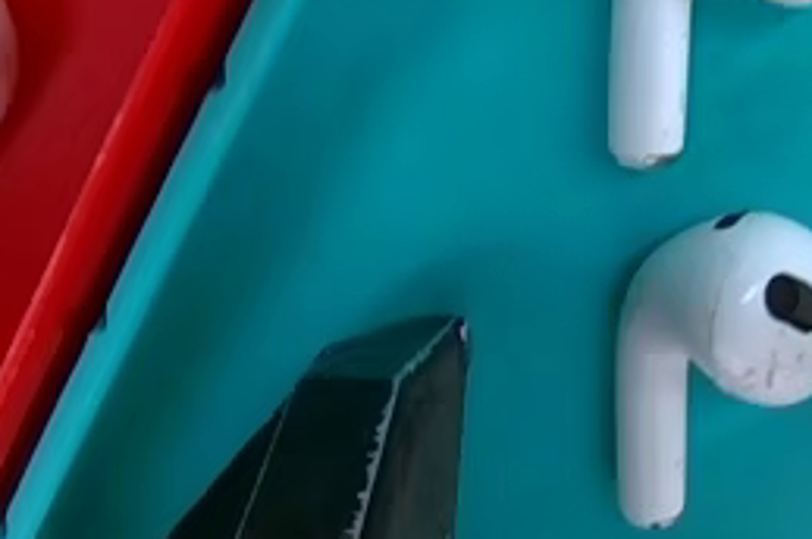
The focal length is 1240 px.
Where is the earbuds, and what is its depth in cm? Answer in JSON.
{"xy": [716, 330], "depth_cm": 9.6}
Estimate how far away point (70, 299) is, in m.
0.07
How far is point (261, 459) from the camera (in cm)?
7.9
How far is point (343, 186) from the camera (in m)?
0.10
